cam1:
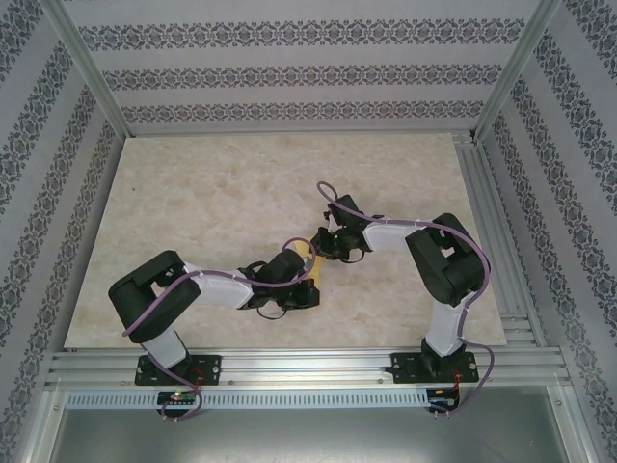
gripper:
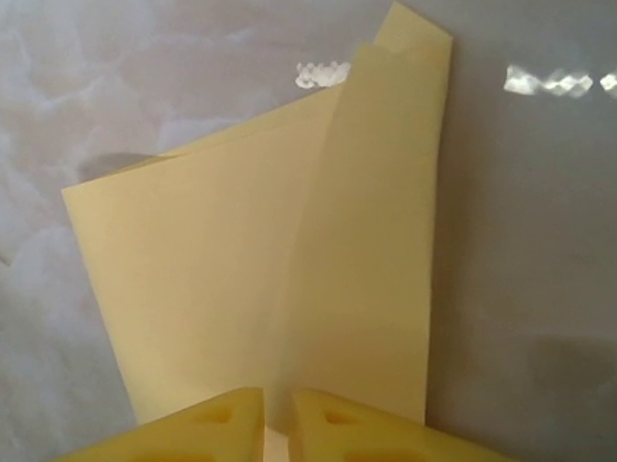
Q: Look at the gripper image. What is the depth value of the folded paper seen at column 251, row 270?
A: Somewhere near 9.1 cm.
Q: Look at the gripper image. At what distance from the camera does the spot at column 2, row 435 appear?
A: 17.4 cm or so.
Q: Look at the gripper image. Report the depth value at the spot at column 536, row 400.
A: The spot at column 536, row 400 sits about 7.0 cm away.
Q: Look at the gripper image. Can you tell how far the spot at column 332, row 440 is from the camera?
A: It's 7.2 cm away.
